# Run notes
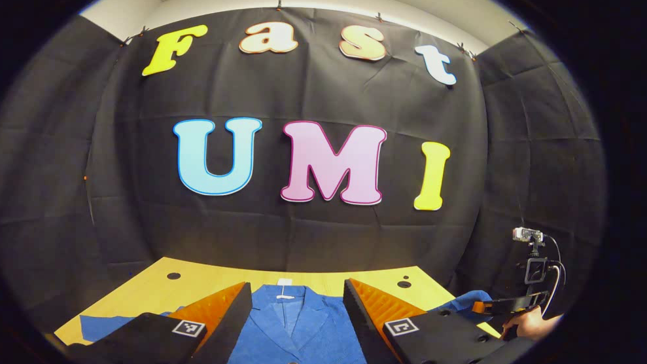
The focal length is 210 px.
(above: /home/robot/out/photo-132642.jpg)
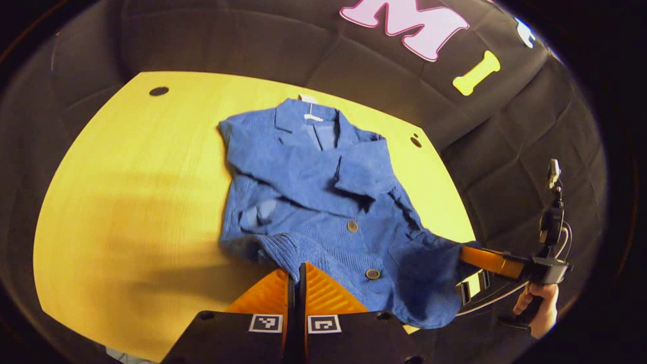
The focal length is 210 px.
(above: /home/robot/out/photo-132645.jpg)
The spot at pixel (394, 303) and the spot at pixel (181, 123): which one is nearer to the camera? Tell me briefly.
Closer: the spot at pixel (394, 303)

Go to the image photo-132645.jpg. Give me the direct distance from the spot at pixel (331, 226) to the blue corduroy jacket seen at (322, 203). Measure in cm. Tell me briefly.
It comes to 4.8 centimetres.

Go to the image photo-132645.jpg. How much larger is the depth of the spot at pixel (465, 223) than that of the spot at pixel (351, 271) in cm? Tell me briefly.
My estimate is 27.6 centimetres.

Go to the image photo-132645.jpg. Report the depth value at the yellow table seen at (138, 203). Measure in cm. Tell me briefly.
That's 23.2 centimetres.

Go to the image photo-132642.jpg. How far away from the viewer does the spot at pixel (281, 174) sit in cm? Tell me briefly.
I'd say 71.7 centimetres.

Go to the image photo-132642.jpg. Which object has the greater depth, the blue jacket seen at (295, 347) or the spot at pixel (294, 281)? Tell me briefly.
The spot at pixel (294, 281) is farther.

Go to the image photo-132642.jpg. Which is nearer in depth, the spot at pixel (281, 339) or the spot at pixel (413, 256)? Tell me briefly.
The spot at pixel (281, 339), I think.

